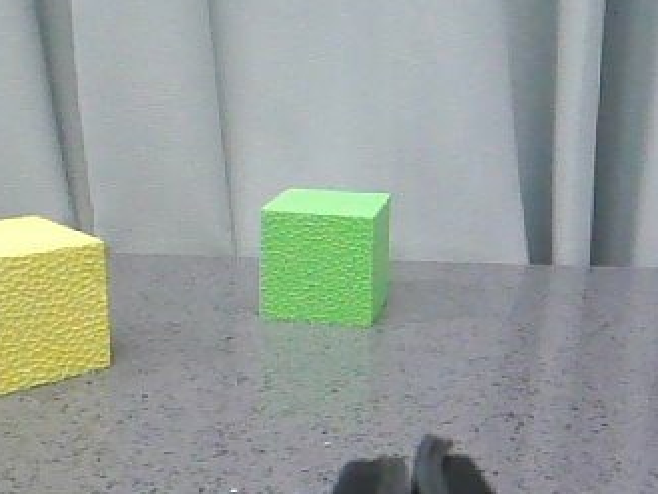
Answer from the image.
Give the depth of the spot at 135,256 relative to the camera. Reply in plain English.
From where the picture was taken, the spot at 135,256 is about 649 millimeters away.

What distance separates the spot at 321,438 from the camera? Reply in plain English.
In camera coordinates, the spot at 321,438 has a depth of 386 millimeters.

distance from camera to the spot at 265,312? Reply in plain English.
As far as I can tell, the spot at 265,312 is 530 millimeters from the camera.

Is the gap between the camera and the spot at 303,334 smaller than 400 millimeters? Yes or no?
no

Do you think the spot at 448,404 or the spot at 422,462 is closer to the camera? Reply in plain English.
Of the spot at 448,404 and the spot at 422,462, the one in front from the camera's view is the spot at 422,462.

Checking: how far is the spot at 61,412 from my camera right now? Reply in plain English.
As far as I can tell, the spot at 61,412 is 410 millimeters from the camera.

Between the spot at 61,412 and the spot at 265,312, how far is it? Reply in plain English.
distance from the spot at 265,312 to the spot at 61,412 is roughly 145 millimeters

